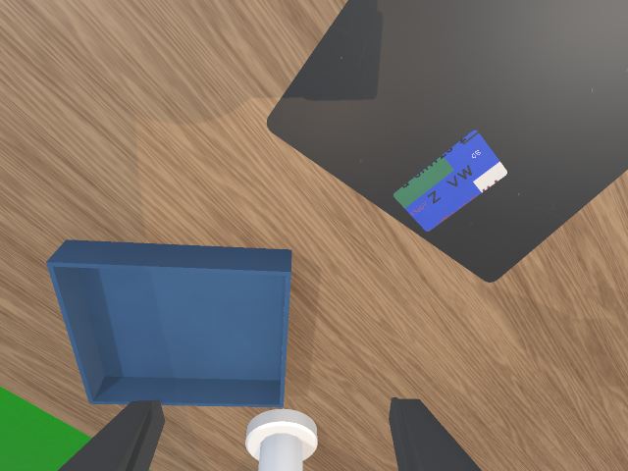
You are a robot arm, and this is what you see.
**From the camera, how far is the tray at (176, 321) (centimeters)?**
43.5cm.

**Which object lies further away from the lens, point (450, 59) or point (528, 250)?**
Point (528, 250).

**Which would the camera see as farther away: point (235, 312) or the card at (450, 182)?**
Point (235, 312).

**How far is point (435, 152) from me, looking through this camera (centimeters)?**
35.2cm.

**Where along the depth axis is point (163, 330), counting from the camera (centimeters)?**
44.0cm.

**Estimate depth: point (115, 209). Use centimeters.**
37.0cm.

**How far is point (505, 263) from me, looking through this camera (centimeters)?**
41.4cm.

